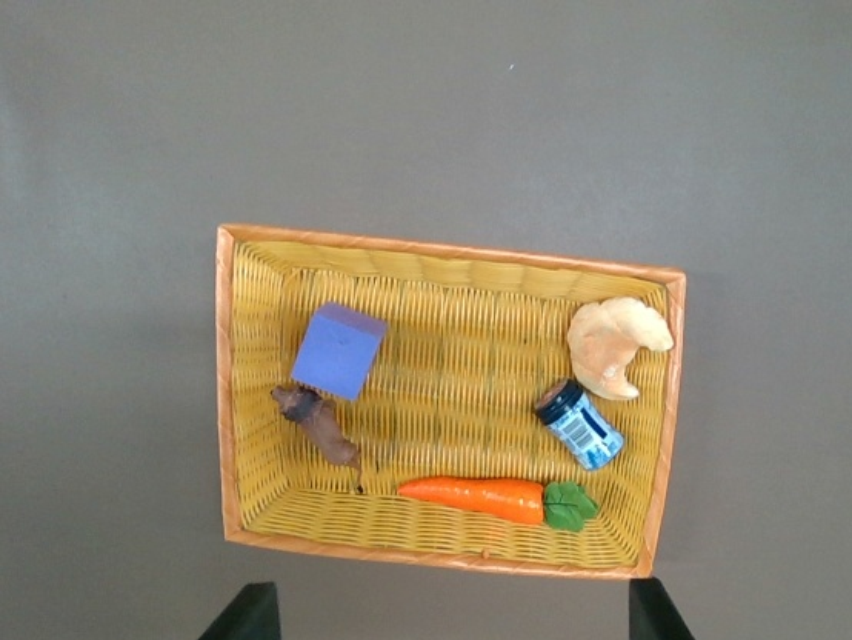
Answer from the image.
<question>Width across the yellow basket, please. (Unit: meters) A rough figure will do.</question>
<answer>0.39</answer>
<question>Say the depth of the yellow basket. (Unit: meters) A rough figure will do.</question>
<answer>0.57</answer>
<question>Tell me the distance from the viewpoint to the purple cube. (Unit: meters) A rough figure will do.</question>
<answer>0.50</answer>
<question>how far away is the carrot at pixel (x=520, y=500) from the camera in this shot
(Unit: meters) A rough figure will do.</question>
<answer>0.56</answer>
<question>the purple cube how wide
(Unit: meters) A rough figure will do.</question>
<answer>0.06</answer>
